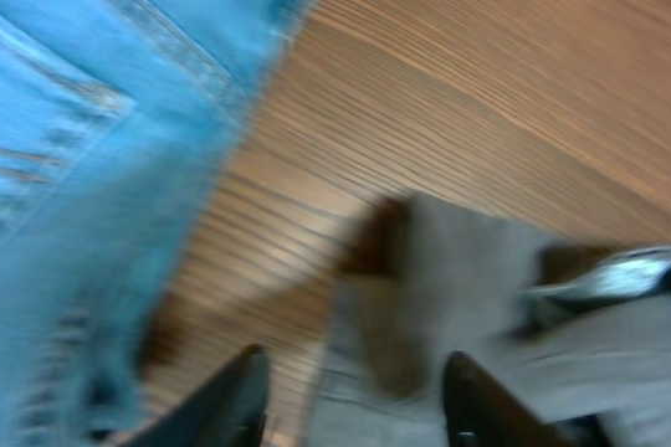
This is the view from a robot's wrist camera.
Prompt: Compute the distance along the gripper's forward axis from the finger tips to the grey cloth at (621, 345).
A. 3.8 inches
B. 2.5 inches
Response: A

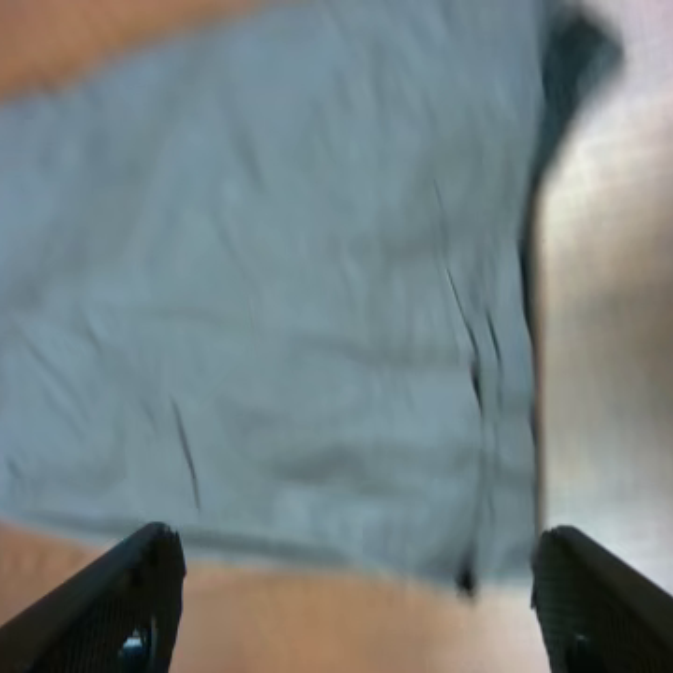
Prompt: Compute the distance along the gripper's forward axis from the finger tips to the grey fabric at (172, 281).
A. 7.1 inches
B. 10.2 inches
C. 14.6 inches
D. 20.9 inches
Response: B

